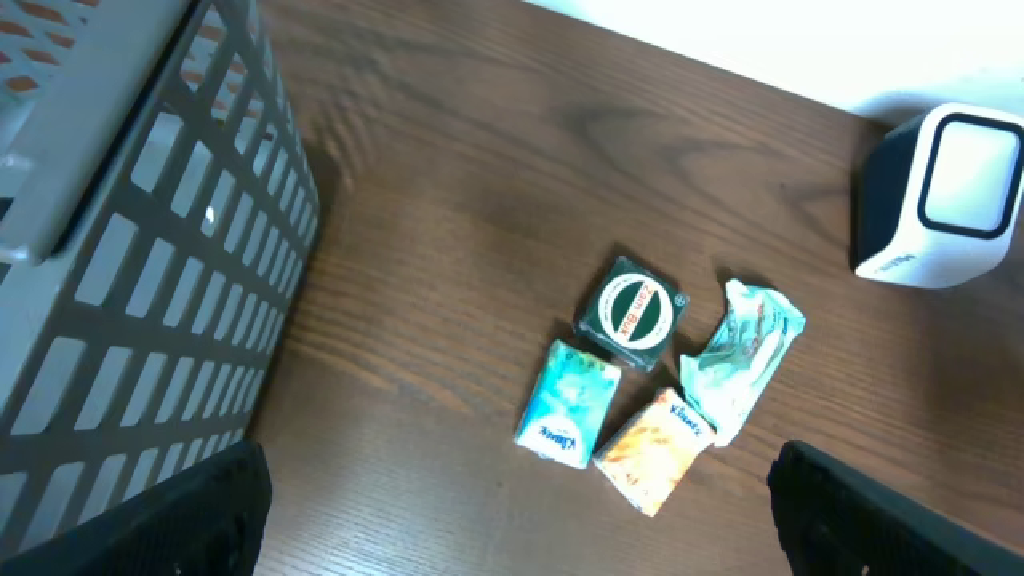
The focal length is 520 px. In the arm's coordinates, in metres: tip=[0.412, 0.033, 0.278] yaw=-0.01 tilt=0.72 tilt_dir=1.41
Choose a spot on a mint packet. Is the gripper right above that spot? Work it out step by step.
Mint packet: pixel (578, 381)
Spot straight below the gripper: (463, 437)
Error right in the image ≈ 0.077 m
Error up in the image ≈ 0.039 m
Image right, in the arm's axes = (cos(yaw), sin(yaw)) = (cos(-0.01), sin(-0.01)) = (1.000, -0.010)
Image up, in the arm's axes = (-sin(yaw), cos(yaw)) = (0.010, 1.000)
Move = error right × image right + error up × image up = 0.077 × (1.000, -0.010) + 0.039 × (0.010, 1.000) = (0.077, 0.038) m
Target = tip + move = (0.412, 0.033) + (0.077, 0.038) = (0.489, 0.071) m
Length of the move = √(0.077² + 0.038²) = 0.086 m
Lined up (within 0.02 m)? 0.086 ≥ 0.02, so no
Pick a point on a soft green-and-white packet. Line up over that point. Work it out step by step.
Soft green-and-white packet: pixel (724, 376)
Spot straight below the gripper: (463, 437)
Error right in the image ≈ 0.179 m
Error up in the image ≈ 0.042 m
Image right, in the arm's axes = (cos(yaw), sin(yaw)) = (cos(-0.01), sin(-0.01)) = (1.000, -0.010)
Image up, in the arm's axes = (-sin(yaw), cos(yaw)) = (0.010, 1.000)
Move = error right × image right + error up × image up = 0.179 × (1.000, -0.010) + 0.042 × (0.010, 1.000) = (0.179, 0.040) m
Target = tip + move = (0.412, 0.033) + (0.179, 0.040) = (0.591, 0.073) m
Length of the move = √(0.179² + 0.040²) = 0.183 m
Lined up to begin with (within 0.02 m)? 0.183 ≥ 0.02, so no
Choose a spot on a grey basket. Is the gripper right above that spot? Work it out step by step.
Grey basket: pixel (162, 202)
Spot straight below the gripper: (463, 437)
Error right in the image ≈ -0.104 m
Error up in the image ≈ 0.076 m
Image right, in the arm's axes = (cos(yaw), sin(yaw)) = (cos(-0.01), sin(-0.01)) = (1.000, -0.010)
Image up, in the arm's axes = (-sin(yaw), cos(yaw)) = (0.010, 1.000)
Move = error right × image right + error up × image up = -0.104 × (1.000, -0.010) + 0.076 × (0.010, 1.000) = (-0.103, 0.077) m
Target = tip + move = (0.412, 0.033) + (-0.103, 0.077) = (0.309, 0.110) m
Length of the move = √((-0.103)² + 0.077²) = 0.129 m
Lined up (within 0.02 m)? 0.129 ≥ 0.02, so no
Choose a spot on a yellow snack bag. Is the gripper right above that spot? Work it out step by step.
Yellow snack bag: pixel (648, 455)
Spot straight below the gripper: (463, 437)
Error right in the image ≈ 0.124 m
Error up in the image ≈ -0.011 m
Image right, in the arm's axes = (cos(yaw), sin(yaw)) = (cos(-0.01), sin(-0.01)) = (1.000, -0.010)
Image up, in the arm's axes = (-sin(yaw), cos(yaw)) = (0.010, 1.000)
Move = error right × image right + error up × image up = 0.124 × (1.000, -0.010) + (-0.011) × (0.010, 1.000) = (0.124, -0.012) m
Target = tip + move = (0.412, 0.033) + (0.124, -0.012) = (0.536, 0.021) m
Length of the move = √(0.124² + (-0.012)²) = 0.125 m
Lined up (within 0.02 m)? 0.125 ≥ 0.02, so no
